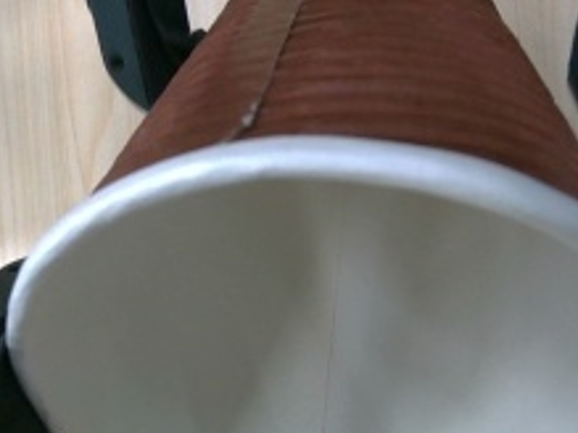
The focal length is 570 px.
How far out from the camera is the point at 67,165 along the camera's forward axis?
245mm

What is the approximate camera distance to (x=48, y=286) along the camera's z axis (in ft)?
0.207

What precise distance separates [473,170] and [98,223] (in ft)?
0.109

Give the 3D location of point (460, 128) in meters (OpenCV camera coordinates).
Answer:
(0.015, -0.008, 0.050)

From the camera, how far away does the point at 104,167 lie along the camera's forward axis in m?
0.237

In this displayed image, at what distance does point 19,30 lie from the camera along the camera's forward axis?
261 mm

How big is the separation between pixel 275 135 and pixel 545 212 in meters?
0.022

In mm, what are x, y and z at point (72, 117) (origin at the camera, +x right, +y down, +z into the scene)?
(-93, -43, 246)

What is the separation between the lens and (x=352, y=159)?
0.044m

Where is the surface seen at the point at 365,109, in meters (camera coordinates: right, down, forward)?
(0.007, -0.009, 0.050)

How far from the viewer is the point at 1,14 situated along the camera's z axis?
0.266 metres

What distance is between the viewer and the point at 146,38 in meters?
0.107

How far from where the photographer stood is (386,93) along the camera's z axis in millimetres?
52

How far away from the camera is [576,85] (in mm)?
106
